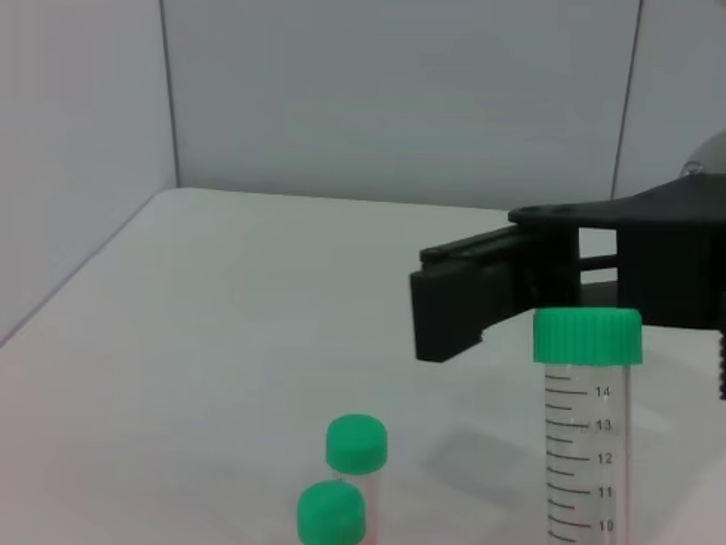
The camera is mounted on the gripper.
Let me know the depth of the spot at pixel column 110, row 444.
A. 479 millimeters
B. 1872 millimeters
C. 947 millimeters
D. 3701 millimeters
A

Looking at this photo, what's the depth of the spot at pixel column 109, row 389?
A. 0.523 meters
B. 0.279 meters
A

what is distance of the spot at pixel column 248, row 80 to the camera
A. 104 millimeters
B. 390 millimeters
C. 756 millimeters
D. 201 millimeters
C

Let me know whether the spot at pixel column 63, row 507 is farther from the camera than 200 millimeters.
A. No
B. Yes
B

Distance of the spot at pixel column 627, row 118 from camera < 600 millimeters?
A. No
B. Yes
A

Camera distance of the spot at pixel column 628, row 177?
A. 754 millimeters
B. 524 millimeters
A

